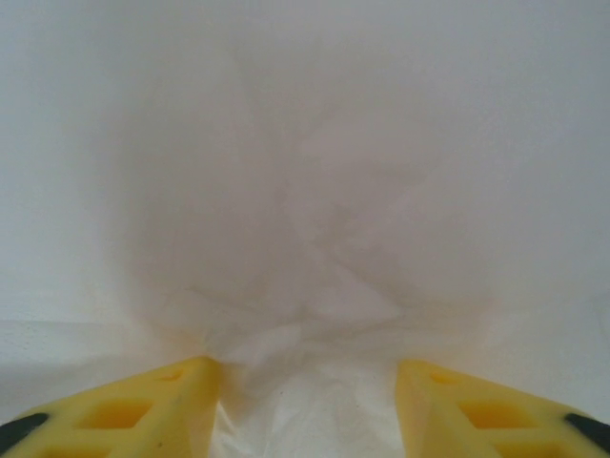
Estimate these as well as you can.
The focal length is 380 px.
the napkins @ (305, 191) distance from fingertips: 5 centimetres
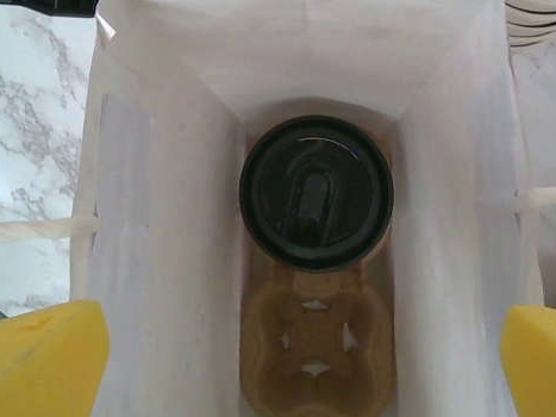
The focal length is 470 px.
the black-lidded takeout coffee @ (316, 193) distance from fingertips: 16 centimetres
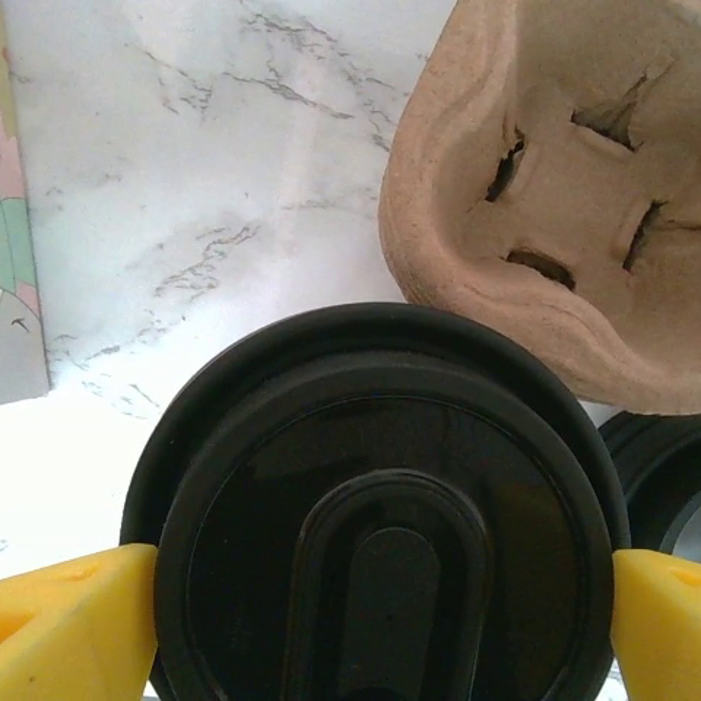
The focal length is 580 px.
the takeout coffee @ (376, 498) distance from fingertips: 2 centimetres
